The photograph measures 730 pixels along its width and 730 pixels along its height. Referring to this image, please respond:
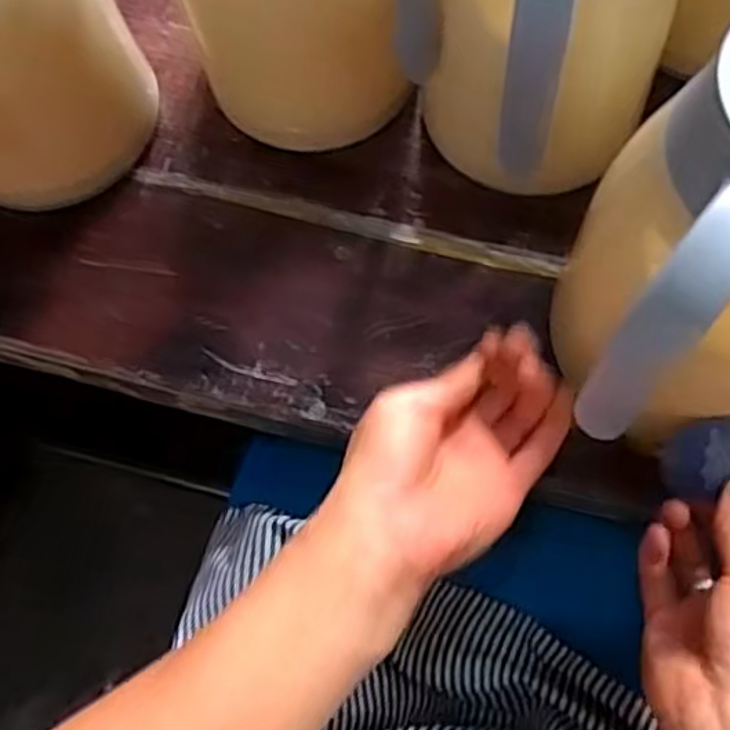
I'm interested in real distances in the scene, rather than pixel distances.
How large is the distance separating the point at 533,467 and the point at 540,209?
175 mm

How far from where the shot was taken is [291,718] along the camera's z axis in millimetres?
343

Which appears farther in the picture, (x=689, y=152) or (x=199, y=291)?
(x=199, y=291)

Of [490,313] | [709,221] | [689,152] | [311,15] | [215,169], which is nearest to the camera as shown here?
[709,221]

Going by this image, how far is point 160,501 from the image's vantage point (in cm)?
144.4

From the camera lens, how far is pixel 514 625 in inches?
20.10

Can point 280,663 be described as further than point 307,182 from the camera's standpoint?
No

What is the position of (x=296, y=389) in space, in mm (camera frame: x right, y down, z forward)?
(-39, 13, 489)

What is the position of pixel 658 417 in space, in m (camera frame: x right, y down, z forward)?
(0.143, 0.025, 0.397)

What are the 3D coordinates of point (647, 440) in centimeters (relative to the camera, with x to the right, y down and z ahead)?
(14.1, 3.7, 40.7)

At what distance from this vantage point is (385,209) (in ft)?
1.713

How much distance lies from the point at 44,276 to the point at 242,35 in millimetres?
199

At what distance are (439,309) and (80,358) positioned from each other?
0.214m

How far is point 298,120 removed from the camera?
0.524m

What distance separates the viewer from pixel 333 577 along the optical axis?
1.148 feet

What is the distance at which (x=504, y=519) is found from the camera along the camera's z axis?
38.7cm

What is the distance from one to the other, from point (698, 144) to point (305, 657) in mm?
247

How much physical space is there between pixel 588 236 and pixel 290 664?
0.232 metres

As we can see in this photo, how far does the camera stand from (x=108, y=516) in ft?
4.609

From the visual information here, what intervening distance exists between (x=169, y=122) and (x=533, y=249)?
0.257m

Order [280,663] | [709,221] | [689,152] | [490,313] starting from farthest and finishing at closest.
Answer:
[490,313]
[280,663]
[689,152]
[709,221]

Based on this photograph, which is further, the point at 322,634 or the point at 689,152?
the point at 322,634

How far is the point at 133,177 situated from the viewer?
0.545 metres
